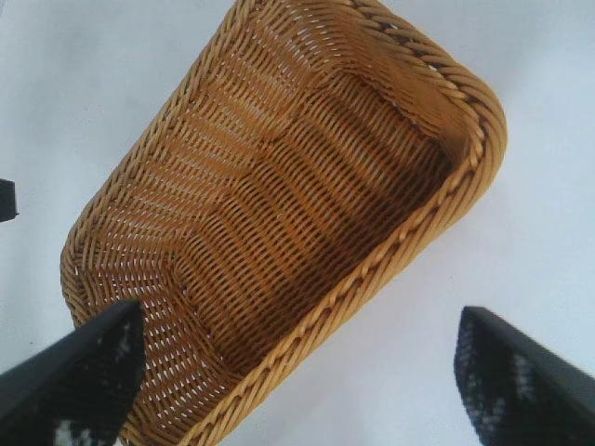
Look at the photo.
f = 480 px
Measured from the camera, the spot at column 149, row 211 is 14 inches away.
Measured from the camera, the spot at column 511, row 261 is 11 inches away.
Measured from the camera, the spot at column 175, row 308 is 15 inches away.
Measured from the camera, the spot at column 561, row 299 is 10 inches away.
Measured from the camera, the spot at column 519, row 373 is 4 inches away.
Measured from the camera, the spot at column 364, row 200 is 13 inches away.
